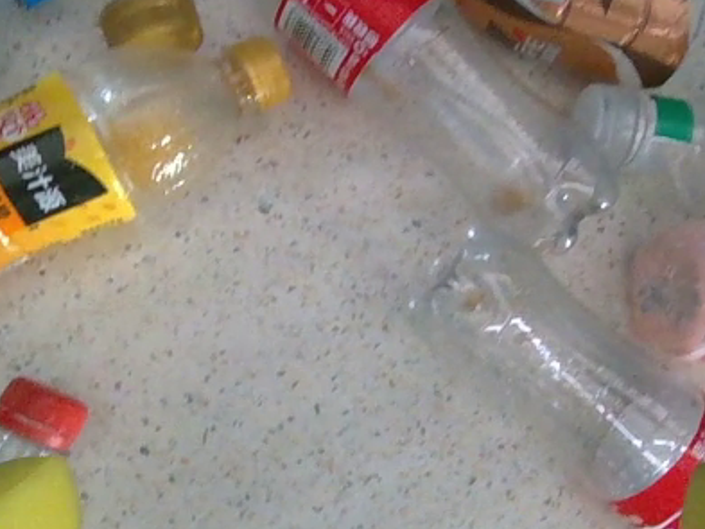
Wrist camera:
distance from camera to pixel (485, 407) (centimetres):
32.2
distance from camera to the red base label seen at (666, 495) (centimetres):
27.6
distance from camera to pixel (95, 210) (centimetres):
26.0
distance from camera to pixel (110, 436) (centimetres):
28.8
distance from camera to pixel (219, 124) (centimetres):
29.1
